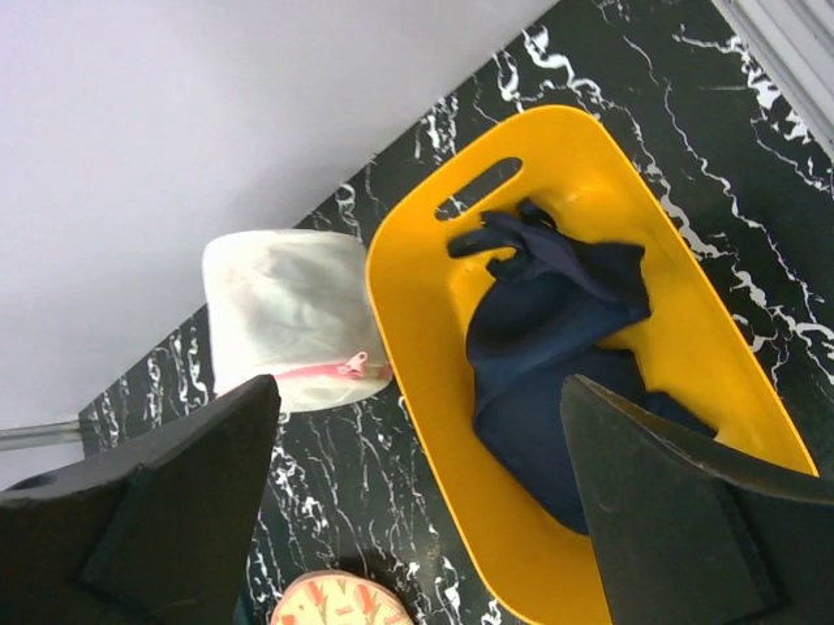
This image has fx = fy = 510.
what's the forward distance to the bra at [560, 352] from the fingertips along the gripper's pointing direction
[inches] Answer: approximately 5.3 in
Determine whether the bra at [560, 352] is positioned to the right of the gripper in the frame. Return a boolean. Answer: true
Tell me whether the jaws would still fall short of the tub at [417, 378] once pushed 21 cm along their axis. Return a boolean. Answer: false
